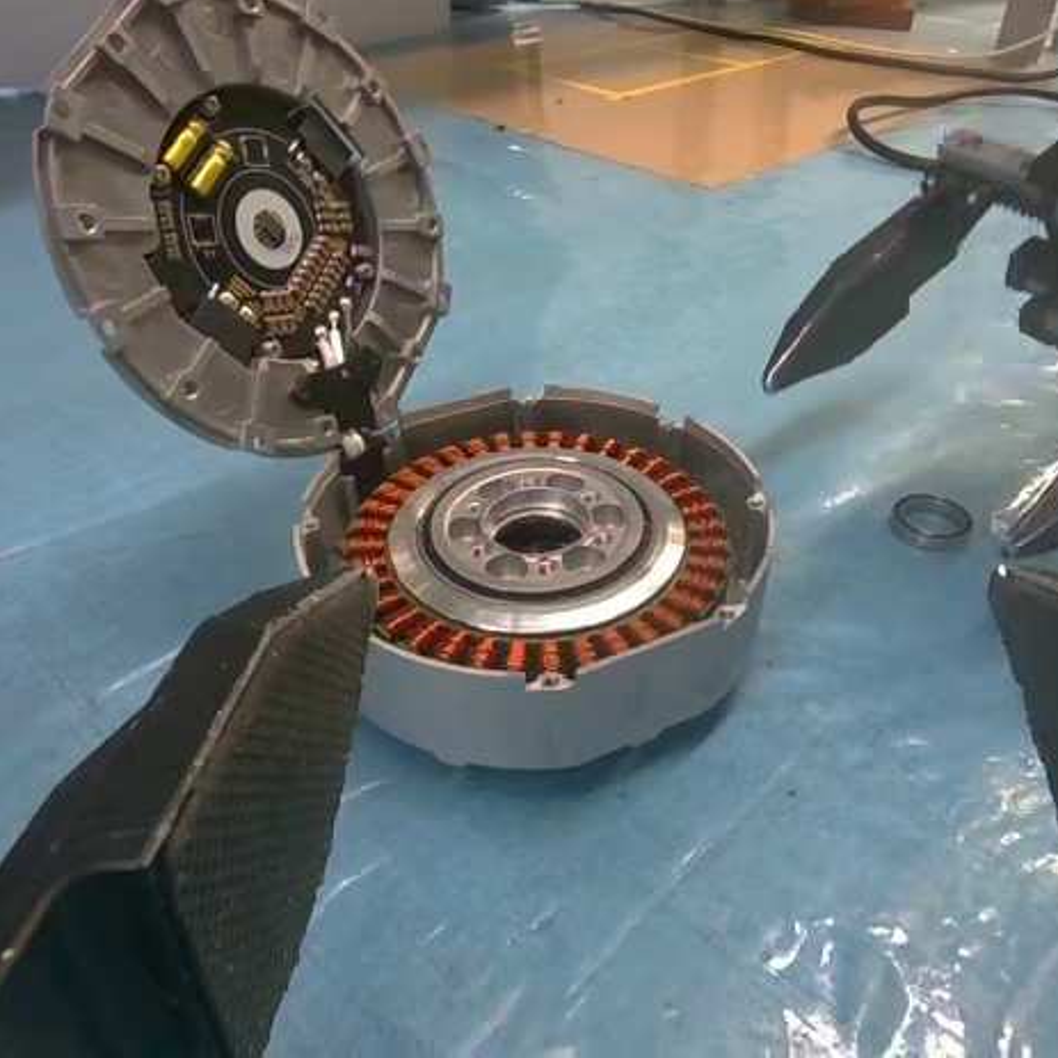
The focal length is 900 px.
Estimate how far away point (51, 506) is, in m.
0.231
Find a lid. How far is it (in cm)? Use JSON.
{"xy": [243, 225], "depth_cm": 17.9}
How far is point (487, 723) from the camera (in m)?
0.153
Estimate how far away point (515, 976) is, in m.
0.140
